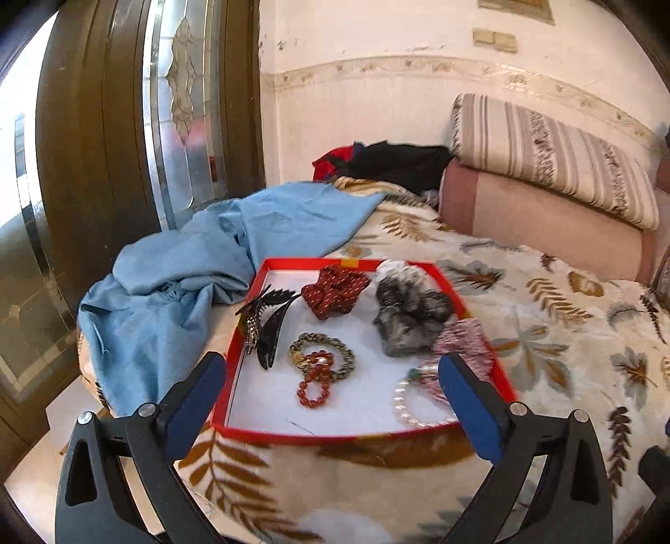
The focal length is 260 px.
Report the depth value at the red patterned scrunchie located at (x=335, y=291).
roughly 294 mm

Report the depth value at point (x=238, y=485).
roughly 149 mm

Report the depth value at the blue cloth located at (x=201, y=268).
roughly 311 mm

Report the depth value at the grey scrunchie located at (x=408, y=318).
roughly 257 mm

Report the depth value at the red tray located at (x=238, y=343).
roughly 248 mm

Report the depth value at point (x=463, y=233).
roughly 649 mm

